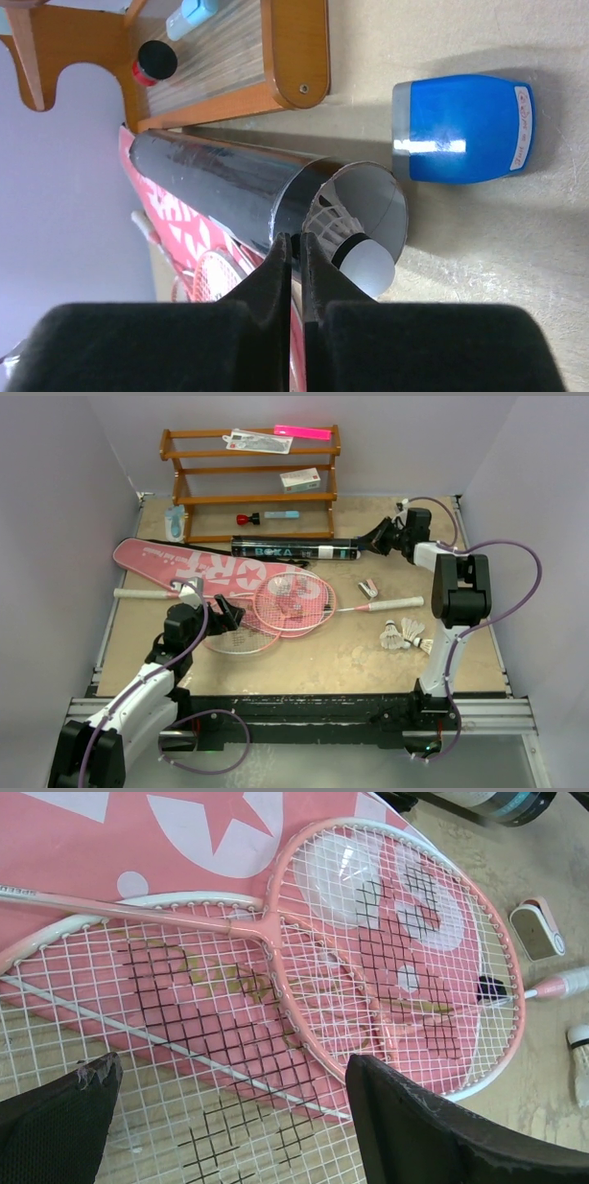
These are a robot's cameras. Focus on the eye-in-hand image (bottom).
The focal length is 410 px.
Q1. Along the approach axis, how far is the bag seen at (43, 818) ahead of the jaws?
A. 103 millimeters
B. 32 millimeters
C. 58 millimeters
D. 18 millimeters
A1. A.

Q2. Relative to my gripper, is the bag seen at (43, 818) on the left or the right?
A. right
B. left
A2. B.

